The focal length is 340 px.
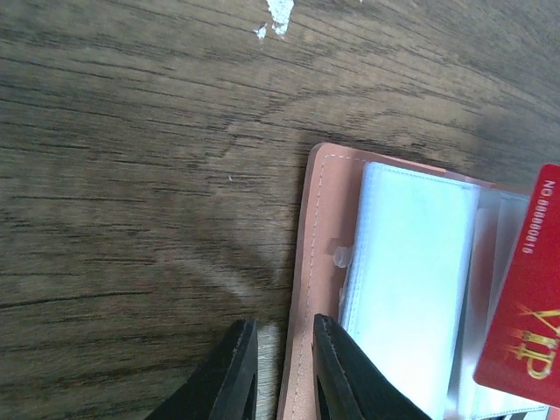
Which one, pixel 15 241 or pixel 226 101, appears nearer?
pixel 15 241

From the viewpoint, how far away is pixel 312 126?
0.340 feet

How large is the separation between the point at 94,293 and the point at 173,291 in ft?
0.058

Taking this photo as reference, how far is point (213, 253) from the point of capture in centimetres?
9.1

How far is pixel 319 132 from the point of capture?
10.5 cm

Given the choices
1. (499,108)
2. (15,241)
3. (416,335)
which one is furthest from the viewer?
(499,108)

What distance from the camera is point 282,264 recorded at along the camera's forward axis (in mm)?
102

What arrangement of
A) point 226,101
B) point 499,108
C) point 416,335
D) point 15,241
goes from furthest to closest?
1. point 499,108
2. point 416,335
3. point 226,101
4. point 15,241

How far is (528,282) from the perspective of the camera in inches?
4.88

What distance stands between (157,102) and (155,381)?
6.9 centimetres

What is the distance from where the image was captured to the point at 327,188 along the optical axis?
102 mm

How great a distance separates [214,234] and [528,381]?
0.409 ft

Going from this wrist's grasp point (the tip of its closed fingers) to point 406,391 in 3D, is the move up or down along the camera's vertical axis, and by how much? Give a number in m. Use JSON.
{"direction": "down", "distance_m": 0.028}

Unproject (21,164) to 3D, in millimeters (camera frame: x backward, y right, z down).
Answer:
(-69, -53, -10)

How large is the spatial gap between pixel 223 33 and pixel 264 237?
5.5 cm

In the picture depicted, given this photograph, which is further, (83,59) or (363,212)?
(363,212)

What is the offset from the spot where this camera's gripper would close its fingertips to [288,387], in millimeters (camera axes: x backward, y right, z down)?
(-6, 1, 17)

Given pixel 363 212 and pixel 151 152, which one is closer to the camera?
pixel 151 152

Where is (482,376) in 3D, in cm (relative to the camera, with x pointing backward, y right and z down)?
(-12.9, 7.6, 6.2)

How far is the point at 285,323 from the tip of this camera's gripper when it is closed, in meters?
0.009

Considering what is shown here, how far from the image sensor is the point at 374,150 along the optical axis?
117 millimetres

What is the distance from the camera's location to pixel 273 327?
10.2cm

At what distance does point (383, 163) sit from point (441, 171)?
0.104 feet

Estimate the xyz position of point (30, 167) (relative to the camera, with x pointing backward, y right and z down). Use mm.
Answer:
(-69, -52, -9)

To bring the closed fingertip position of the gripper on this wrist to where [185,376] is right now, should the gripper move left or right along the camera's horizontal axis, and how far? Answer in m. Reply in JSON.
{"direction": "left", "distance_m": 0.027}

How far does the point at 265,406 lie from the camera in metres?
0.103
